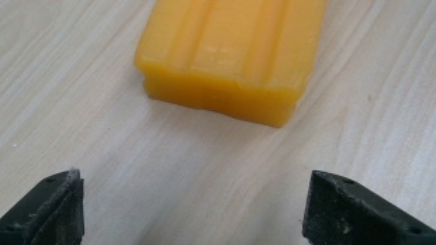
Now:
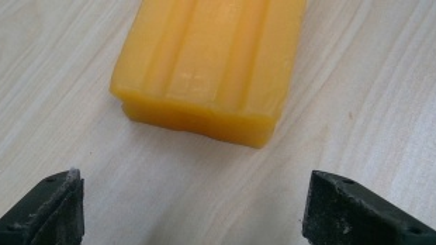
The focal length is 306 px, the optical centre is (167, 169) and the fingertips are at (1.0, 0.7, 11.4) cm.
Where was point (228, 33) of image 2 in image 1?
[253, 9]
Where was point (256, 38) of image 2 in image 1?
[281, 15]
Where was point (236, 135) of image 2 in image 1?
[258, 113]
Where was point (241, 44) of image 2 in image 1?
[266, 20]
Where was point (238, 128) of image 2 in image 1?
[261, 104]
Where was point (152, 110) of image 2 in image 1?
[174, 85]
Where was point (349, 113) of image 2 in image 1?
[368, 96]
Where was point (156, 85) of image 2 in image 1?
[181, 58]
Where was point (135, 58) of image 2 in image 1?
[160, 31]
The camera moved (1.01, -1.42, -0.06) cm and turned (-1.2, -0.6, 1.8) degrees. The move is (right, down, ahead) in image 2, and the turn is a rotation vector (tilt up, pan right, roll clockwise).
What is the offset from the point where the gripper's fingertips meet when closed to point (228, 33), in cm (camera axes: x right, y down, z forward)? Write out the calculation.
Match in image 1: (253, 9)
Lens distortion: small
With the camera's turn undone = (253, 9) rotated by (1.2, 0.6, -1.8) degrees = (252, -2)
Disparity in y = -2 - 33 = -35 px
Pixels from centre = -2 - 169 = -171 px
Depth = (focal length * move down - pixels from centre * move ahead) / disparity = (306 * (-1.42) - (-171) * (-0.06)) / (-35) = (-434.52 - 10.26) / (-35) = -444.78 / (-35) = 12.7 cm
Right of the camera = (x - centre x) * depth / focal length = (228 - 167) * 12.7 / 306 = 2.5 cm
Down from the camera = (y - centre y) * depth / focal length = (33 - 169) * 12.7 / 306 = -5.6 cm
Offset = (right, down, depth) - fingertips = (2.5, -5.6, 12.7) - (1.0, 0.7, 11.4) = (1.5, -6.3, 1.3) cm
Between the fingers? no
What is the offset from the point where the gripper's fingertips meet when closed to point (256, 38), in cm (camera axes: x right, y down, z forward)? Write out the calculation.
Match in image 1: (281, 15)
Lens distortion: small
With the camera's turn undone = (281, 15) rotated by (1.2, 0.6, -1.8) degrees = (281, 3)
Disparity in y = 3 - 38 = -35 px
Pixels from centre = 3 - 169 = -166 px
Depth = (focal length * move down - pixels from centre * move ahead) / disparity = (306 * (-1.42) - (-166) * (-0.06)) / (-35) = (-434.52 - 9.96) / (-35) = -444.48 / (-35) = 12.7 cm
Right of the camera = (x - centre x) * depth / focal length = (256 - 167) * 12.7 / 306 = 3.7 cm
Down from the camera = (y - centre y) * depth / focal length = (38 - 169) * 12.7 / 306 = -5.4 cm
Offset = (right, down, depth) - fingertips = (3.7, -5.4, 12.7) - (1.0, 0.7, 11.4) = (2.7, -6.1, 1.3) cm
Between the fingers? no
